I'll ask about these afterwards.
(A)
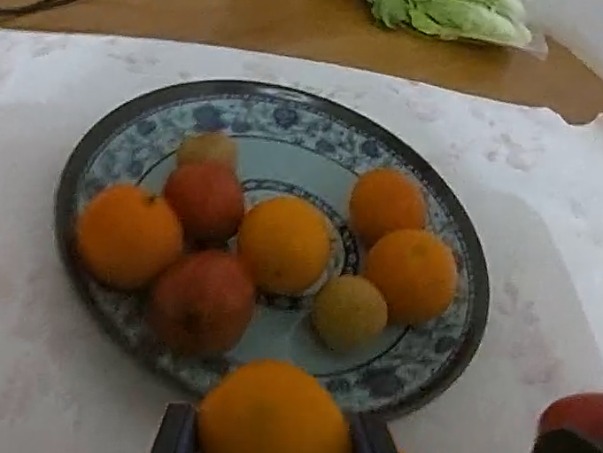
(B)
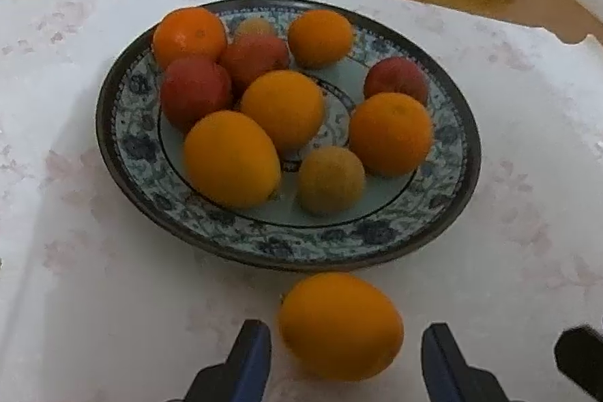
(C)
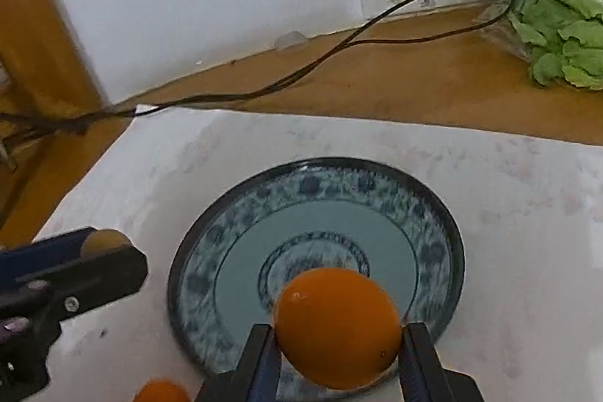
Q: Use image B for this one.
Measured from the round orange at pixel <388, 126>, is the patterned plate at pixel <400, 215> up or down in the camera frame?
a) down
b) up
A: a) down
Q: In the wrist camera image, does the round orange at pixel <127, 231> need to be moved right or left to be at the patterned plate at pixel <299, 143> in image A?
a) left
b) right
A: b) right
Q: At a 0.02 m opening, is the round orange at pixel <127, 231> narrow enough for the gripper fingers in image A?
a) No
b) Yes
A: a) No
